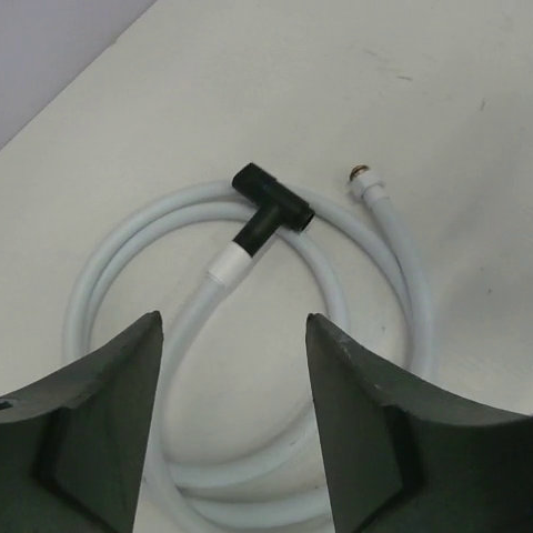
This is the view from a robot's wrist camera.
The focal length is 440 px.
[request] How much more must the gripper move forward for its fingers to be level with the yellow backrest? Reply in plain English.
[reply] I can't spot any yellow backrest.
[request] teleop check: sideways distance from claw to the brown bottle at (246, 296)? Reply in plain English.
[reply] I don't see the brown bottle anywhere in the frame.
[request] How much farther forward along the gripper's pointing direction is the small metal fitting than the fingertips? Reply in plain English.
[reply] 19.0 cm ahead.
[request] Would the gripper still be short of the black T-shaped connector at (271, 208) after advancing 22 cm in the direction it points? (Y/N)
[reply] N
